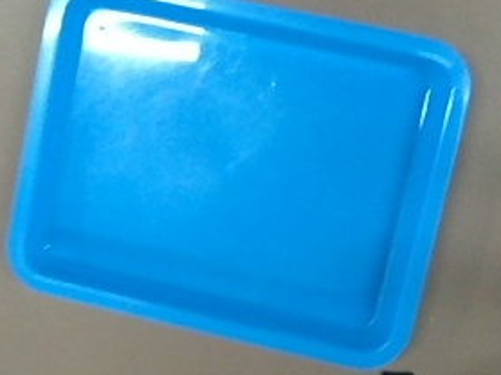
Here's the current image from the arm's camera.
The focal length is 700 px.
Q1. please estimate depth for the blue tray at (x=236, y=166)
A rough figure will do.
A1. 576 mm.

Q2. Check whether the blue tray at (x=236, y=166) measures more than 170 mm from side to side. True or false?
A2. True.

